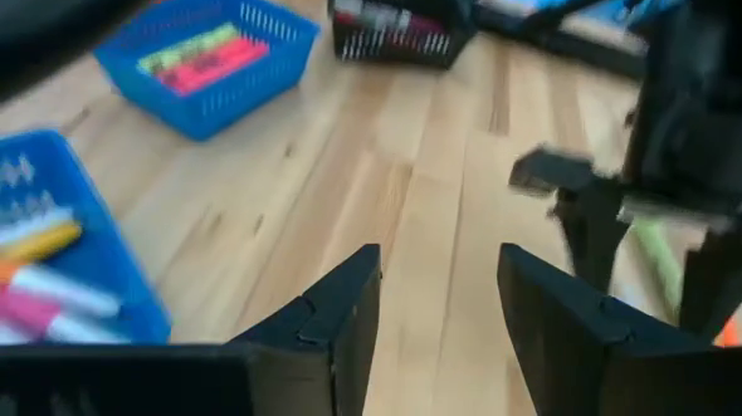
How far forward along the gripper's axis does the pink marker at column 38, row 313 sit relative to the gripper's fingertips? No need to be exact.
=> About 0.07 m.
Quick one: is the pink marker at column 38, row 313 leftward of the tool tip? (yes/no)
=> Yes.
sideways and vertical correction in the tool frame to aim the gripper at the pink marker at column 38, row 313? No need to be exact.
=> 0.19 m left / 0.07 m down.
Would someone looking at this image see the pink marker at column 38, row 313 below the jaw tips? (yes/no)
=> Yes.
